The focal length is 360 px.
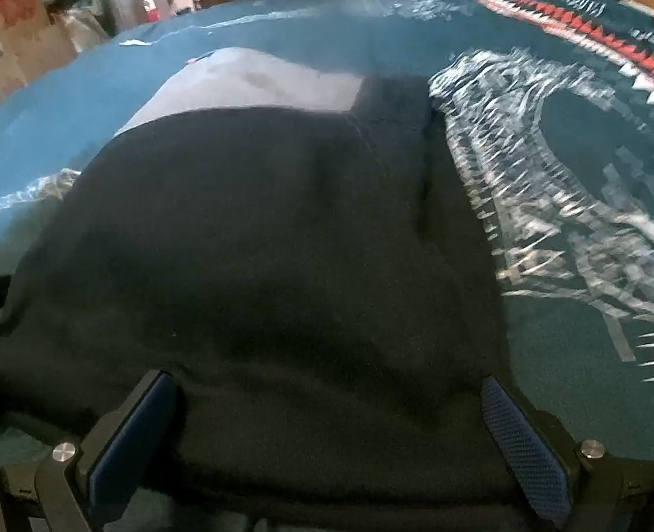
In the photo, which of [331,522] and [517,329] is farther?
[517,329]

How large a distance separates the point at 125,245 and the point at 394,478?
14.3 cm

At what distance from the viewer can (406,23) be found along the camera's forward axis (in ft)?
1.40

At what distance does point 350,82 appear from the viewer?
0.851ft

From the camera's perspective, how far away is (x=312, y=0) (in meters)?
0.67

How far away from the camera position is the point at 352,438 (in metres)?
0.10

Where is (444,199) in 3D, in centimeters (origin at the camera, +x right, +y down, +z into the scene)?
(5.6, -3.2, 16.5)

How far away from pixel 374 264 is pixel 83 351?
4.81 inches

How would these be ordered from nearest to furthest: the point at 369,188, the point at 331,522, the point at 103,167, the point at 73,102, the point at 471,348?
the point at 331,522, the point at 471,348, the point at 369,188, the point at 103,167, the point at 73,102

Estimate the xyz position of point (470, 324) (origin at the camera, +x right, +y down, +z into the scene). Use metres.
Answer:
(0.050, 0.020, 0.119)

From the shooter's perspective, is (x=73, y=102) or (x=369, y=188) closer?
(x=369, y=188)

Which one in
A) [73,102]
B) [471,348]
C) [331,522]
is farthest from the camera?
[73,102]

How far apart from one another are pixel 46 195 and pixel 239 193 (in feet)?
0.74

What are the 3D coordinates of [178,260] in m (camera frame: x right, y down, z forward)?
(-0.060, -0.003, 0.137)

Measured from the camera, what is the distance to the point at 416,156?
0.18m

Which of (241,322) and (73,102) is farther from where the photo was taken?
(73,102)

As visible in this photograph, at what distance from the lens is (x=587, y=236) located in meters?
0.14

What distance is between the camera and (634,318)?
0.11m

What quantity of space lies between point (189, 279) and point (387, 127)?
13.9 cm

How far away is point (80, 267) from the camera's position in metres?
0.14

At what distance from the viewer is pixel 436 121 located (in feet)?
0.73

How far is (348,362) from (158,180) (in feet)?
0.45

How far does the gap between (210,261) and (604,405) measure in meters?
0.16
